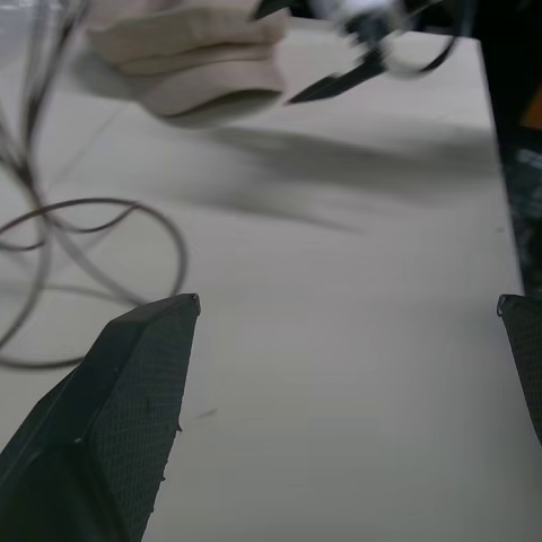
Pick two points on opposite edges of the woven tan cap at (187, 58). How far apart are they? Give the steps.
Physical span ~ 18.4 cm
Edge pixels: (103, 58), (272, 58)
Span in pixels = 272 - 103 = 169 px
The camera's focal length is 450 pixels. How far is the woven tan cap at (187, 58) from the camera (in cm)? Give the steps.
Distance = focal length * physical span / span in pixels = 450 * 18.4 / 169 = 49.0 cm
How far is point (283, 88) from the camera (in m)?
0.482
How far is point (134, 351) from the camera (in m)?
0.068
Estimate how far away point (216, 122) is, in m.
0.439
